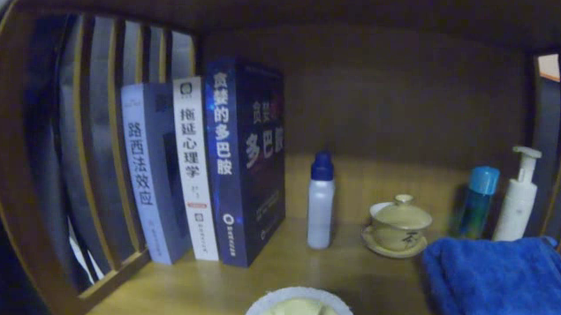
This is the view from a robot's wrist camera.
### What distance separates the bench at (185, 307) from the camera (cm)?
24.6cm from the camera.

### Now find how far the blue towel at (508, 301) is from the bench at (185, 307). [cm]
It's about 31.3cm.

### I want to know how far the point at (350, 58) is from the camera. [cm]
Its depth is about 41.0cm.

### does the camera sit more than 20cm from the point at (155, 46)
yes

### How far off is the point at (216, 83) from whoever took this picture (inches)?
Depth: 11.6in.

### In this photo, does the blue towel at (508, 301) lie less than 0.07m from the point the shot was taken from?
no

